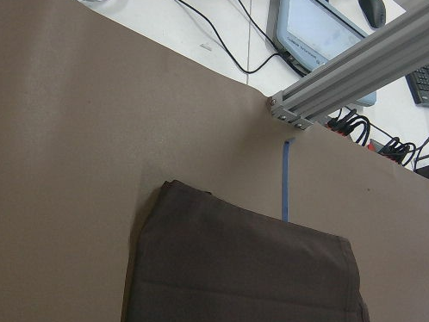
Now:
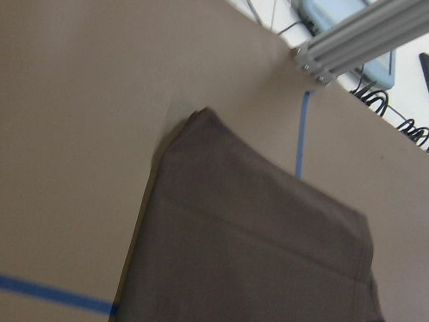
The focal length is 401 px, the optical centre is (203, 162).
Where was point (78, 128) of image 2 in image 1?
[60, 237]
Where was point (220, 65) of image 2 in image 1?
[196, 133]
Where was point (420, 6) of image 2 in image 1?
[387, 61]
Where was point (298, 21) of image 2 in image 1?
[274, 54]
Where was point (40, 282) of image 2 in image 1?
out of view
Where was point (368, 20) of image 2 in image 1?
[337, 74]
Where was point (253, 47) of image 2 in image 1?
[228, 106]
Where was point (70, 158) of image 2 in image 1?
[54, 270]
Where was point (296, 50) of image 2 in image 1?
[272, 101]
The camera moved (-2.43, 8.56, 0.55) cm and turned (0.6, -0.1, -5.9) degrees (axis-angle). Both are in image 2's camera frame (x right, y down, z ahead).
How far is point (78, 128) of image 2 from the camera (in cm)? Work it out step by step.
Match in image 1: (60, 237)
Lens distortion: small
Corrected for the turn = (60, 237) rotated by (-0.6, 0.1, 5.9) degrees = (53, 226)
Shift in y = 226 − 128 = 98 px
Pixels from centre = 226 − 162 = 64 px
Depth = (focal length × move down − pixels from centre × move ahead) ÷ shift = (401 × 8.56 − 64 × 0.55) ÷ 98 = (3432.56 − 35.2) ÷ 98 = 3397.36 ÷ 98 = 34.7 cm
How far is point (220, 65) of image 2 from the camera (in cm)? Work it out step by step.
Match in image 1: (196, 133)
Lens distortion: small
Corrected for the turn = (196, 133) rotated by (-0.6, 0.1, 5.9) degrees = (200, 137)
Shift in y = 137 − 65 = 72 px
Pixels from centre = 137 − 162 = -25 px
Depth = (focal length × move down − pixels from centre × move ahead) ÷ shift = (401 × 8.56 − (-25) × 0.55) ÷ 72 = (3432.56 − (-13.75)) ÷ 72 = 3446.31 ÷ 72 = 47.9 cm
